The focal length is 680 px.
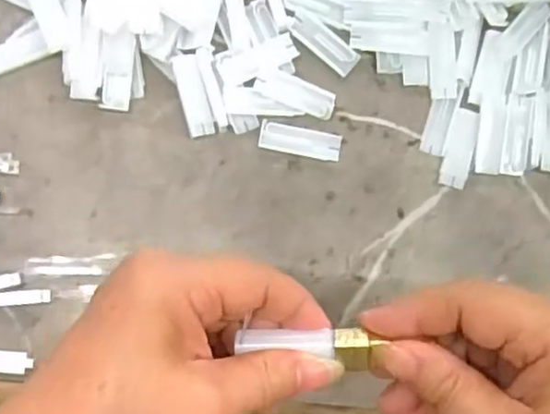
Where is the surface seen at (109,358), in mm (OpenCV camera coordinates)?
(-52, 47, 215)

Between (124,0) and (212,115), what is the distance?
70mm

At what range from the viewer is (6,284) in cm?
33.0

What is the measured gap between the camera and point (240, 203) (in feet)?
1.140

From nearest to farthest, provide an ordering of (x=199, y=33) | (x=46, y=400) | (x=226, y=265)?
(x=46, y=400) → (x=226, y=265) → (x=199, y=33)

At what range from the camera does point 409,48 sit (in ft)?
1.168

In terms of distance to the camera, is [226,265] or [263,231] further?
[263,231]

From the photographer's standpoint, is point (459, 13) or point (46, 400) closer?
point (46, 400)

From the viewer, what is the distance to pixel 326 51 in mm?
355

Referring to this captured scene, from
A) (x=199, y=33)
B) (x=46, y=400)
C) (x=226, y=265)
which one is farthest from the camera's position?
(x=199, y=33)

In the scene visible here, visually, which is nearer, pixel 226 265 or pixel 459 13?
pixel 226 265

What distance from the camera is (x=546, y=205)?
0.351 meters

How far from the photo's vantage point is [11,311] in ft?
1.099

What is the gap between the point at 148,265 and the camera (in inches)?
9.07

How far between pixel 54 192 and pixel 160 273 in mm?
142

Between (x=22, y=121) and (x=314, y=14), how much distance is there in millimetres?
161

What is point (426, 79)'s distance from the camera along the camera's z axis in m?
0.357

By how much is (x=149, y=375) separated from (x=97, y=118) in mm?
176

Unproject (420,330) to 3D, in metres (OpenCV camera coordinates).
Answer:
(0.053, 0.045, 0.245)

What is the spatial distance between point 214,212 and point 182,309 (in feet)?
0.409

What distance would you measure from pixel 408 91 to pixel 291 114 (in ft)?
0.212

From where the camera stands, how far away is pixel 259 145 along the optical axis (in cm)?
35.0

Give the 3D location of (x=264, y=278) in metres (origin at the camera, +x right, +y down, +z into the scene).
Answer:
(-0.004, 0.026, 0.248)
